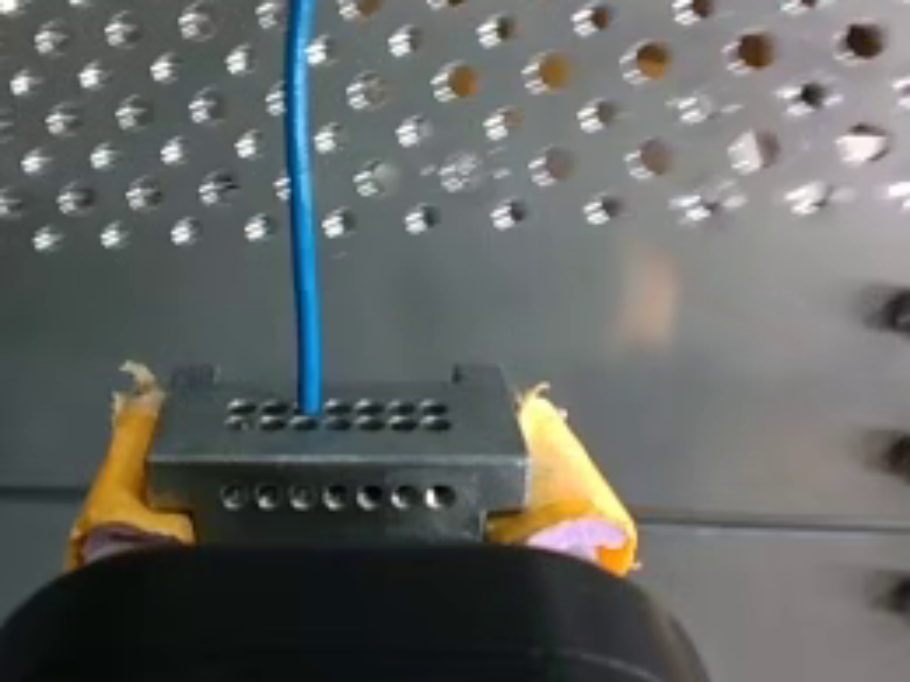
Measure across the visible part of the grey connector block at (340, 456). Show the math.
Actual span ~ 3.8 cm
Edge pixels: (152, 456), (526, 456)
Span in the image = 526 - 152 = 374 px
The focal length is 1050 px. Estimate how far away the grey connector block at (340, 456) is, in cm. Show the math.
Distance from the camera = focal length * actual span / span in the image = 1050 * 3.8 / 374 = 10.7 cm
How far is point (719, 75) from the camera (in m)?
0.21
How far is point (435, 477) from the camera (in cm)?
10.7
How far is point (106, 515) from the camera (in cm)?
10.9
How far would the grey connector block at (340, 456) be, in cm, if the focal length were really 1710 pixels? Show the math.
Distance from the camera = focal length * actual span / span in the image = 1710 * 3.8 / 374 = 17.4 cm
